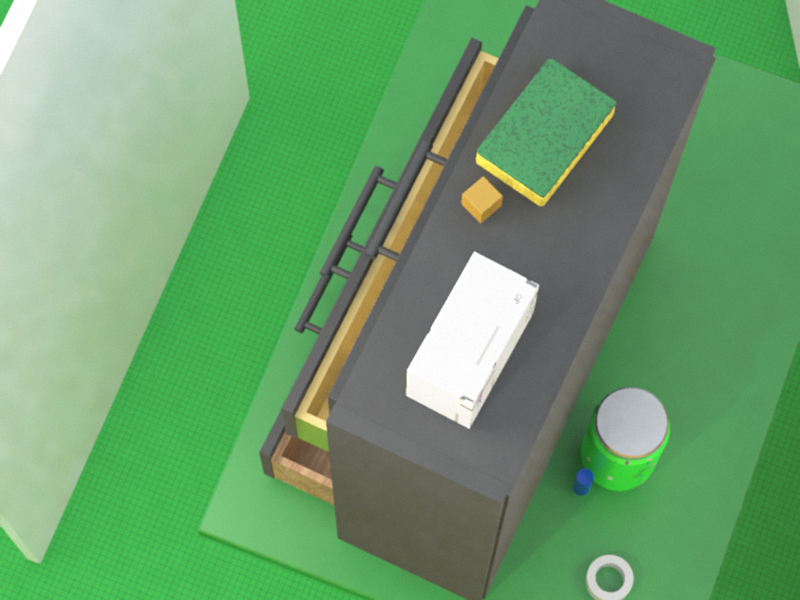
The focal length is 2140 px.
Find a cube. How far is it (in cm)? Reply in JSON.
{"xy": [481, 199], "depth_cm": 189.5}
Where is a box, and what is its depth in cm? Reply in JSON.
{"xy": [471, 340], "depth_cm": 179.7}
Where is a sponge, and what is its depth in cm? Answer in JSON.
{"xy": [545, 132], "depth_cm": 191.3}
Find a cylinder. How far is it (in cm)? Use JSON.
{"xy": [583, 482], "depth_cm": 228.9}
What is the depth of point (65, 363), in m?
2.733
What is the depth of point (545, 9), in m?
1.982
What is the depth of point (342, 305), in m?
2.033
